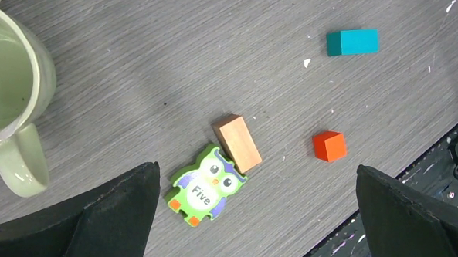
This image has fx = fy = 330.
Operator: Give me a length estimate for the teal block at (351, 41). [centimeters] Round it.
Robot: Looks like 6 centimeters.
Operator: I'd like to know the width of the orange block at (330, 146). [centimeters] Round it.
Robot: 3 centimeters or so.
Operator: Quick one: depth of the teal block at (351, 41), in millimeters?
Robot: Maybe 347 millimeters.
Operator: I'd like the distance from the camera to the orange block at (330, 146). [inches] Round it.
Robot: Approximately 14 inches.
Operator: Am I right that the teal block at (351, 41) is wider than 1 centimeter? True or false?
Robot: true
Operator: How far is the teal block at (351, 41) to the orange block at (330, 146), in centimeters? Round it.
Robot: My estimate is 11 centimeters.
